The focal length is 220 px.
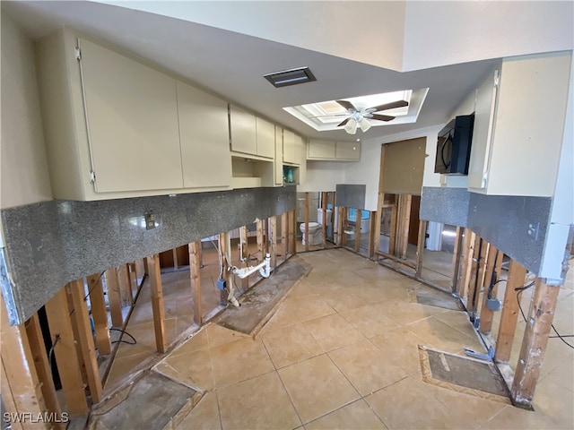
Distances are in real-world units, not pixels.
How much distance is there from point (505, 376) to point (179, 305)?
4.16 meters

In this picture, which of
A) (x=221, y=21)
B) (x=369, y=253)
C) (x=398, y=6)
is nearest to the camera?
(x=221, y=21)

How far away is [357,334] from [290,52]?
2914 mm

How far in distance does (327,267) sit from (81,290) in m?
4.00

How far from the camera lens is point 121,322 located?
3.11m

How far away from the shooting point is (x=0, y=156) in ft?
2.99

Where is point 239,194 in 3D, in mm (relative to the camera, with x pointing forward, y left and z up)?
(3049, 653, 275)

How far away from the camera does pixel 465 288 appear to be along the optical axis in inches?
135

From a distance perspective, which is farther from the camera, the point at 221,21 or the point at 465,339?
the point at 465,339

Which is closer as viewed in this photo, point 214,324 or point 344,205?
point 214,324

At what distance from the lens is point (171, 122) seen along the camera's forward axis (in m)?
1.55

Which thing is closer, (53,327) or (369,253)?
(53,327)

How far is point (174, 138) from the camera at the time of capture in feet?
5.17

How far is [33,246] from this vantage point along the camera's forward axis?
1.13 meters

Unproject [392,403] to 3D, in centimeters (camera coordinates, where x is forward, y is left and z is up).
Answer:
(189, -89, -160)

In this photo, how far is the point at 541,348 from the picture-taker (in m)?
1.72

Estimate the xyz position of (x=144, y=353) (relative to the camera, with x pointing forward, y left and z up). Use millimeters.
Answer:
(2553, 1620, -1579)

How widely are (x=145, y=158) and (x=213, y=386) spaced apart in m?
2.05

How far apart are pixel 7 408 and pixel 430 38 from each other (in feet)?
10.3

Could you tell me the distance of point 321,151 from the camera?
4.61 meters

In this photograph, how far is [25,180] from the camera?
1.07 meters

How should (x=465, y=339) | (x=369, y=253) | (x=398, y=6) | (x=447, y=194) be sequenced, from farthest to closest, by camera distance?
(x=369, y=253)
(x=447, y=194)
(x=465, y=339)
(x=398, y=6)

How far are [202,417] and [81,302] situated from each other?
1292 mm
